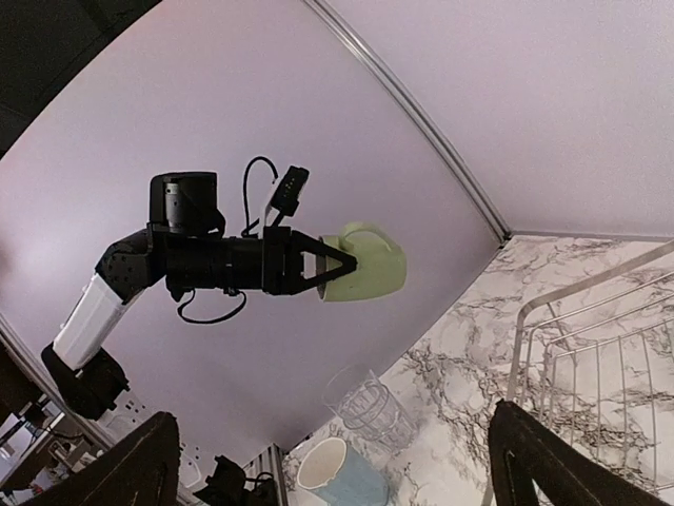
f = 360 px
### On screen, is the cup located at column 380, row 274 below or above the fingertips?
above

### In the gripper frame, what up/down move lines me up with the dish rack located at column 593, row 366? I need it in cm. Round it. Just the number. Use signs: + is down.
19

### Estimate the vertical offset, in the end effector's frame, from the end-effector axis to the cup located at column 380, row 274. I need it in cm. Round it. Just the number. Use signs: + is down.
12

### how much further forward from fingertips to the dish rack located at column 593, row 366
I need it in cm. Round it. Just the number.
19

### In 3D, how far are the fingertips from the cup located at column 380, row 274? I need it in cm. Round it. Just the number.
33

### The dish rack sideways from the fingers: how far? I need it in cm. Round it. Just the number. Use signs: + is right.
32

